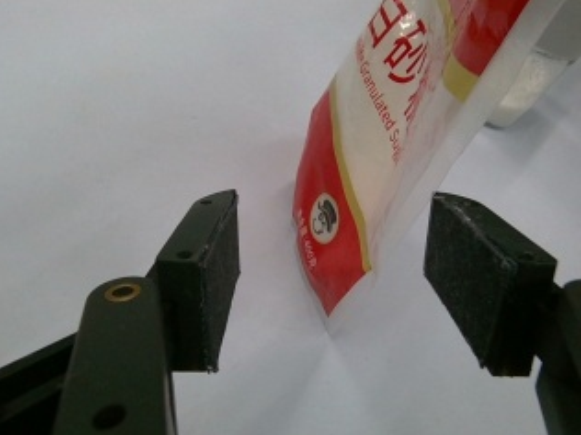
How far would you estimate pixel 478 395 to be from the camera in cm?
19.5

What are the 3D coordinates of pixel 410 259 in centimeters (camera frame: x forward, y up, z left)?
(22.9, -2.4, -6.9)

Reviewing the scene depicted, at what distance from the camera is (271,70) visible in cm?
29.0

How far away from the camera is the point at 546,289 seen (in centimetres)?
7.3

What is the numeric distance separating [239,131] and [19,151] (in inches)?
4.71

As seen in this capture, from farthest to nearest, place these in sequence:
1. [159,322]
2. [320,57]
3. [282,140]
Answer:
[320,57], [282,140], [159,322]

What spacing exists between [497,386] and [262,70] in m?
0.245

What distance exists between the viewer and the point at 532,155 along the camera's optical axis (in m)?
0.308

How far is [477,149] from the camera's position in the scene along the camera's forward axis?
0.971 ft

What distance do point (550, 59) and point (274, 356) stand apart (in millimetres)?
253

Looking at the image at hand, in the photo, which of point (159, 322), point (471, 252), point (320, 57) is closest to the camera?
point (159, 322)

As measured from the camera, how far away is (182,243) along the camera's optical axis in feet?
0.267

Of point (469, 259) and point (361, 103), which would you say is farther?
point (361, 103)

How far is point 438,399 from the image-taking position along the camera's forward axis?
0.189 meters

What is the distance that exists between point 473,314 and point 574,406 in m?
0.025

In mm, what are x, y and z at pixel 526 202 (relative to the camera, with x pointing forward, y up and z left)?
(278, 10, -166)

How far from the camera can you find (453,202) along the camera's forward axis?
97 millimetres

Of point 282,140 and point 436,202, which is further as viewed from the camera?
point 282,140

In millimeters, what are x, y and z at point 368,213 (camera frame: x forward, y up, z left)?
(158, 1, -31)

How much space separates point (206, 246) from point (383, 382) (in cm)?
14.2

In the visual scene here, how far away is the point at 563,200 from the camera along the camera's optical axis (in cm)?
28.7

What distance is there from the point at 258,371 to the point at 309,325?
0.033 metres

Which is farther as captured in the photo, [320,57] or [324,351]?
[320,57]
